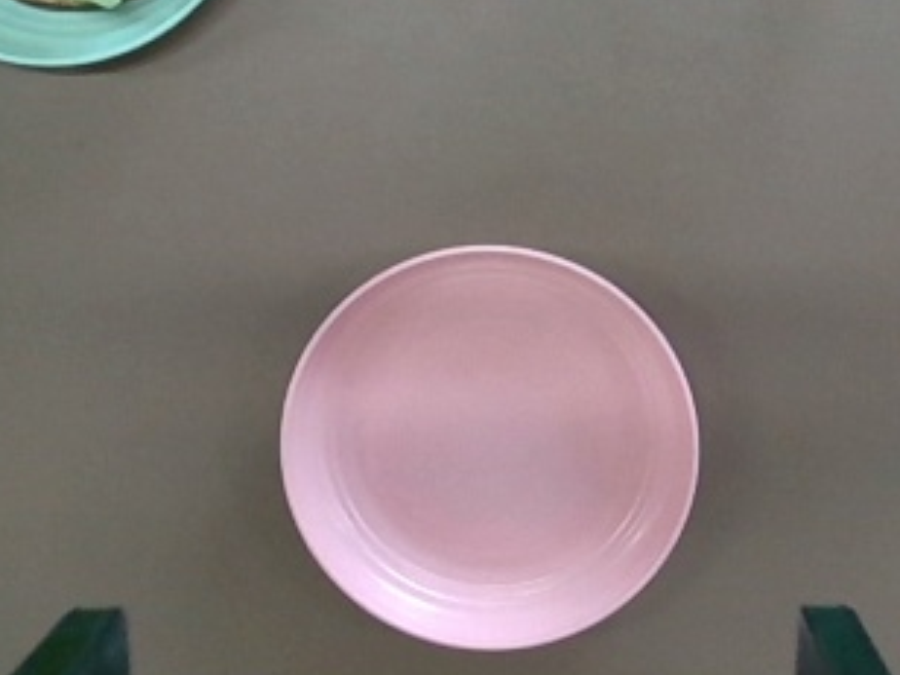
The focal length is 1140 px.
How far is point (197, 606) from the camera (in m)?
0.570
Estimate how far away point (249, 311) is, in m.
0.553
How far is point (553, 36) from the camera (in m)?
0.536
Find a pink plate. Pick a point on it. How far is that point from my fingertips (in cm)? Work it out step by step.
Where the fingertips would meet: at (466, 633), depth ≈ 16.4 cm
Pink plate: at (486, 413), depth ≈ 55.1 cm
Forward = object depth - fingertip depth = 55.1 - 16.4 = 38.7 cm
Right of the fingertips ≈ -1.5 cm
Down from the fingertips ≈ 3.9 cm
Total distance = sqrt(forward^2 + right^2 + down^2) = sqrt(38.7^2 + (-1.5)^2 + 3.9^2) = 38.9 cm
